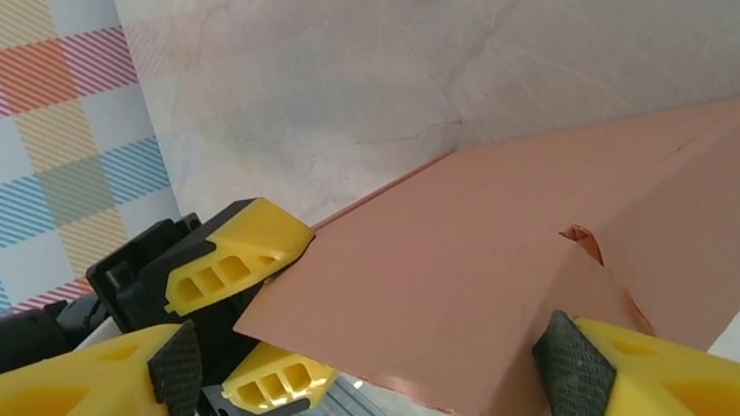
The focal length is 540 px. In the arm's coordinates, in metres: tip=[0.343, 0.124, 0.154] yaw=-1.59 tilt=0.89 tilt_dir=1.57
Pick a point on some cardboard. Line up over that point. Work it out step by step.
Cardboard: at (646, 222)
Spot straight below the gripper: (511, 258)
Gap right in the image ~ 0.015 m
Gap up in the image ~ 0.004 m
Image right, in the arm's axes = (cos(yaw), sin(yaw)) = (cos(-1.59), sin(-1.59)) = (-0.019, -1.000)
Image up, in the arm's axes = (-sin(yaw), cos(yaw)) = (1.000, -0.019)
Move = gap right * image right + gap up * image up = 0.015 * (-0.019, -1.000) + 0.004 * (1.000, -0.019) = (0.004, -0.015) m
Goal = tip + move = (0.343, 0.124) + (0.004, -0.015) = (0.347, 0.109) m
Length of the move = sqrt(0.004**2 + (-0.015)**2) = 0.016 m
Lined up before the move (within 0.02 m)? 0.016 < 0.02, so yes
